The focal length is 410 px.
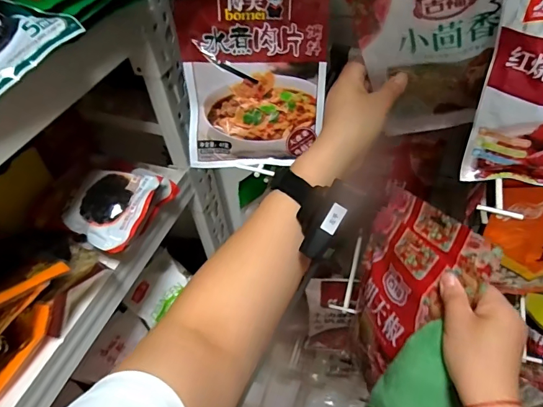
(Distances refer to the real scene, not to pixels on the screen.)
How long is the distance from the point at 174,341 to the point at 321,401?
2.846ft

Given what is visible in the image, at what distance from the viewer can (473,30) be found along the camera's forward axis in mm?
366

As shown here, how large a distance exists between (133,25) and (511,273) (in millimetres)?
578

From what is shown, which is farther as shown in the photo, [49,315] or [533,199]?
[49,315]

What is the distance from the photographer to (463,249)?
0.408 meters

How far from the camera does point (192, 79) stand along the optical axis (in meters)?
0.422

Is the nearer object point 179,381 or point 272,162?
point 179,381

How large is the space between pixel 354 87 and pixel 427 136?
158 mm

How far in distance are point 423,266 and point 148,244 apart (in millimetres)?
439

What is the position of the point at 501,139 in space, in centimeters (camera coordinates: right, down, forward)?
(21.2, -5.8, 37.8)

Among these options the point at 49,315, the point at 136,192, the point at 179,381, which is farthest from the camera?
the point at 136,192

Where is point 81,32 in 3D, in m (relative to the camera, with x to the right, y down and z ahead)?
(-0.195, -0.176, 0.428)

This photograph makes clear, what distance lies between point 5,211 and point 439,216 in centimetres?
64.7

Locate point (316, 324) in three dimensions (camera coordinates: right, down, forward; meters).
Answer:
(0.080, 0.214, 0.727)

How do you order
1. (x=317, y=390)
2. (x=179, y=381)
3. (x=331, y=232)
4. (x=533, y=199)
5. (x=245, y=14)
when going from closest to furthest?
(x=179, y=381) → (x=331, y=232) → (x=245, y=14) → (x=533, y=199) → (x=317, y=390)

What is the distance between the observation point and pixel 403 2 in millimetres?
357

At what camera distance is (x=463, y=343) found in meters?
0.364

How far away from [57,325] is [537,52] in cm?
59.9

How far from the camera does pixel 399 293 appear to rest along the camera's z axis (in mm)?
469

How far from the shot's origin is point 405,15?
14.45 inches

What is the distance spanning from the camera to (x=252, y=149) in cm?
44.6

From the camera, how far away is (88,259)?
59.4cm

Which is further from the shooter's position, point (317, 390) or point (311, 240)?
point (317, 390)
